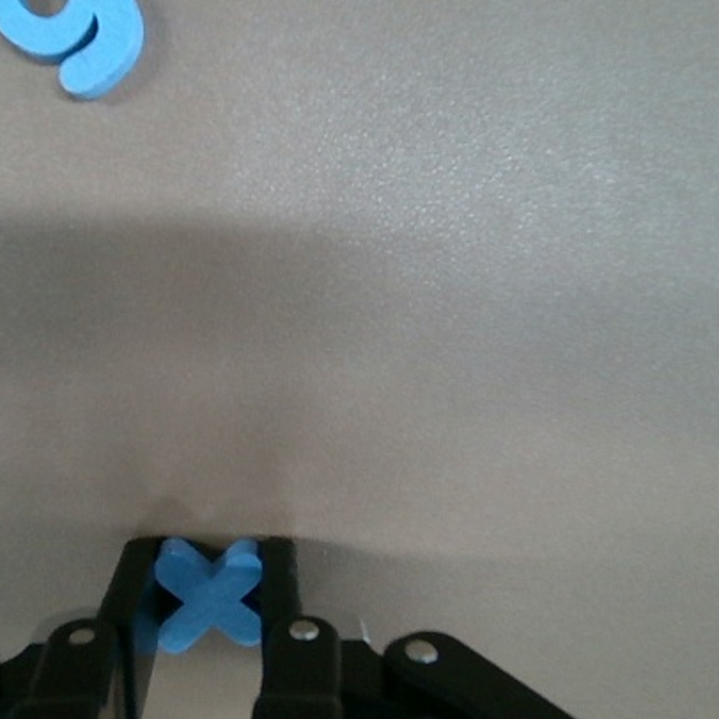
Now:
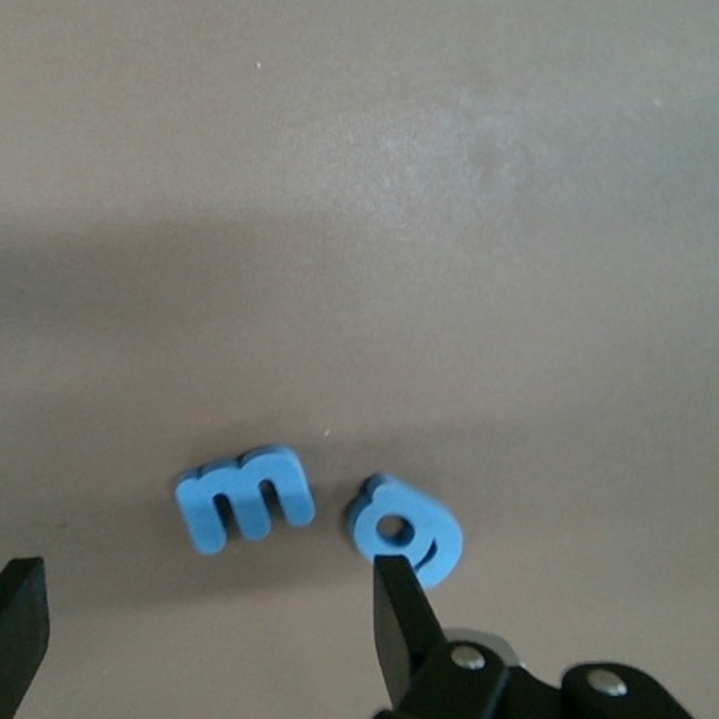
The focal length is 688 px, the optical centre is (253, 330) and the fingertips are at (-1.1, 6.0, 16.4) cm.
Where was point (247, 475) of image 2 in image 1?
out of view
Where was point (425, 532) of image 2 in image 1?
[86, 0]
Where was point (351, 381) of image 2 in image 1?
out of view
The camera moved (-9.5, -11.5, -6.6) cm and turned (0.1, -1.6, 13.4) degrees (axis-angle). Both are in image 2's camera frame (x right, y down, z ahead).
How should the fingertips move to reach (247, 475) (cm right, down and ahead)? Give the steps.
In image 1: out of view, so can't triangulate
Depth ≈ 19.9 cm
Right of the camera = (x - centre x) × depth / focal length = (247 - 253) × 19.9 / 688 = -0.2 cm
Down from the camera = (y - centre y) × depth / focal length = (475 - 330) × 19.9 / 688 = 4.2 cm
Offset = (right, down, depth) - fingertips = (-0.2, 4.2, 19.9) - (-1.1, 6.0, 16.4) = (0.9, -1.8, 3.5) cm
If I closed now, would that point be between the fingertips? no
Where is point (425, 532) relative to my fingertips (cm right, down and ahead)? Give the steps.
In image 1: (86, 0)
Lens distortion: small
Without the rotation = (86, 0) rotated by (-0.1, 1.6, -13.4) degrees = (35, 49)
Shift in y = 49 - 532 = -483 px
Pixels from centre = 49 - 330 = -281 px
Depth = (focal length × move down - pixels from centre × move ahead) / shift = (688 × (-11.5) - (-281) × (-6.6)) / (-483) = (-7912 - 1854.6) / (-483) = -9766.6 / (-483) = 20.2 cm
Right of the camera = (x - centre x) × depth / focal length = (425 - 253) × 20.2 / 688 = 5.0 cm
Down from the camera = (y - centre y) × depth / focal length = (532 - 330) × 20.2 / 688 = 5.9 cm
Offset = (right, down, depth) - fingertips = (5.0, 5.9, 20.2) - (-1.1, 6.0, 16.4) = (6.1, -0.1, 3.8) cm
If I closed now, would that point be between the fingertips? no
